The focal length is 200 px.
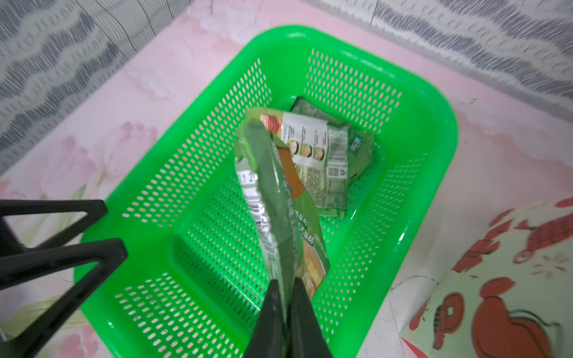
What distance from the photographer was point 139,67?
0.401 m

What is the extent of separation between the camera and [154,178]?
22.6cm

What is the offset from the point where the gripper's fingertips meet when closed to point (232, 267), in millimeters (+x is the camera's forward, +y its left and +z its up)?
(170, 69, -64)

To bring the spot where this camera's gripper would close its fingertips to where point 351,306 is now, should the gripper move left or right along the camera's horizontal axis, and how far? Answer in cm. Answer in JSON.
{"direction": "right", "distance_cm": 5.7}

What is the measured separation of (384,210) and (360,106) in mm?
140

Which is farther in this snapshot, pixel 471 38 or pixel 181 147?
pixel 471 38

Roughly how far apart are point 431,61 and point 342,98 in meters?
0.202

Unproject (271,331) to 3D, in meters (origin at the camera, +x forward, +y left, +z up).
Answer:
(0.064, 0.004, -0.047)

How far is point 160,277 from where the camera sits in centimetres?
24.2

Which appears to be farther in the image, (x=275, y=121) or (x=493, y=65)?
(x=493, y=65)

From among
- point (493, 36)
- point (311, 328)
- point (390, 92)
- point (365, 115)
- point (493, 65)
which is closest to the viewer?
point (311, 328)

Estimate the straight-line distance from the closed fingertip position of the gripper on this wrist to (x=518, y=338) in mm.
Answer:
146

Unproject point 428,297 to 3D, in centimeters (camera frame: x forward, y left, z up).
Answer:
(24.0, -17.4, -13.8)

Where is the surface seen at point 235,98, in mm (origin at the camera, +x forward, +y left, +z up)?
(266, 64, 95)

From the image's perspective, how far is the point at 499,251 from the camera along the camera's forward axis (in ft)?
0.589

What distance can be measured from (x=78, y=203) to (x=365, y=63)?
0.327 m

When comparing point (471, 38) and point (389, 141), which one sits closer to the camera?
point (389, 141)

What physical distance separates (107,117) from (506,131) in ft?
2.175

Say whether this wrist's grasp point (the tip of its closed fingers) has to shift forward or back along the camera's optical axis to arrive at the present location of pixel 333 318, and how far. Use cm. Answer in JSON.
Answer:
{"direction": "forward", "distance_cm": 8.4}

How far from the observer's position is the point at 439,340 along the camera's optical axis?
0.176m

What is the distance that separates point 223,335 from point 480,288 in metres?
0.252

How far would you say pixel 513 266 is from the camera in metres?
0.153

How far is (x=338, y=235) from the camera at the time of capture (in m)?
0.266

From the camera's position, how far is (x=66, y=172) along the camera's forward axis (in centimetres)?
33.9

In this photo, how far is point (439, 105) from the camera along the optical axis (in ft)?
0.708

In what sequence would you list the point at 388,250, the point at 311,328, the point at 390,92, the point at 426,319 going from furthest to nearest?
the point at 390,92 → the point at 426,319 → the point at 388,250 → the point at 311,328

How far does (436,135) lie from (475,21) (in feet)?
0.781
